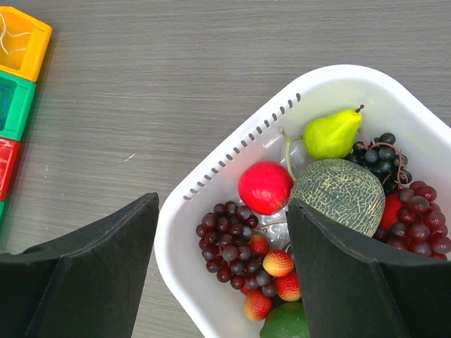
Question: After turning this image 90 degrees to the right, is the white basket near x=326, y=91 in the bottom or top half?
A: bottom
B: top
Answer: A: bottom

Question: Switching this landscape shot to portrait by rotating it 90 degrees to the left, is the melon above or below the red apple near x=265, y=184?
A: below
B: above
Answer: B: above

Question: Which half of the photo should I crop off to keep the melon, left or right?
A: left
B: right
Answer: A: left

